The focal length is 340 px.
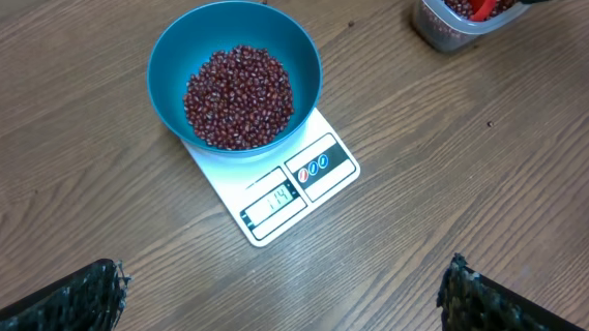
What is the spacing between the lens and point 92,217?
1.199 ft

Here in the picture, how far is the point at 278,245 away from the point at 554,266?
32.3 centimetres

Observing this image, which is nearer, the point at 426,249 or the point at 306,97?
the point at 306,97

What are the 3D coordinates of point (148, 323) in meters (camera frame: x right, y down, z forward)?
(-0.150, 0.162, 0.340)

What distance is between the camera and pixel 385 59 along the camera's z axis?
0.462 metres

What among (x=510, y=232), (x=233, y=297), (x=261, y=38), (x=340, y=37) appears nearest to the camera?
(x=233, y=297)

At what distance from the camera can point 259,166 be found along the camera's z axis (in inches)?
14.86

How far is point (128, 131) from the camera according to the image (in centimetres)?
39.9

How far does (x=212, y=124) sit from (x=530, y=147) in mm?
404

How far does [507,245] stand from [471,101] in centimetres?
18.8

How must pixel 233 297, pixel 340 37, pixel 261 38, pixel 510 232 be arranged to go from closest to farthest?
pixel 233 297 → pixel 261 38 → pixel 510 232 → pixel 340 37

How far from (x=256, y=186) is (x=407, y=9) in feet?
1.137

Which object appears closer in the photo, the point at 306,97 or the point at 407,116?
the point at 306,97

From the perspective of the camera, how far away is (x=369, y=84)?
44.8 centimetres

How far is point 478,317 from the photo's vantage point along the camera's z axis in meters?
0.081

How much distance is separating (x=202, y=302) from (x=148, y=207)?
0.395ft

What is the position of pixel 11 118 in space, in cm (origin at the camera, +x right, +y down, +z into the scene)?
(-34.0, -5.7, 39.0)

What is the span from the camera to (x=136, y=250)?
14.16 inches

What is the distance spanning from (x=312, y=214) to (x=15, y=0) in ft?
1.610

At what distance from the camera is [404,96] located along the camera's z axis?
447mm

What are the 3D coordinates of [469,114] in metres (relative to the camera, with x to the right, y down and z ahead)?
(0.231, -0.068, 0.448)

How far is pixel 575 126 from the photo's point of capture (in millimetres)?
457

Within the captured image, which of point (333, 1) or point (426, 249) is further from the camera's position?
point (333, 1)
